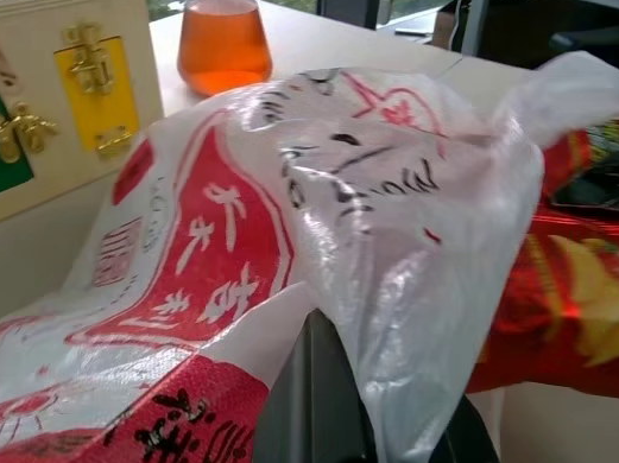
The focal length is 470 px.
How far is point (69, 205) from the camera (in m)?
0.275
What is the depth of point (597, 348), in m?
0.102
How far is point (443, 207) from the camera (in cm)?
9.3
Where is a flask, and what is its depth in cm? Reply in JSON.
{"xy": [221, 44], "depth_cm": 38.1}
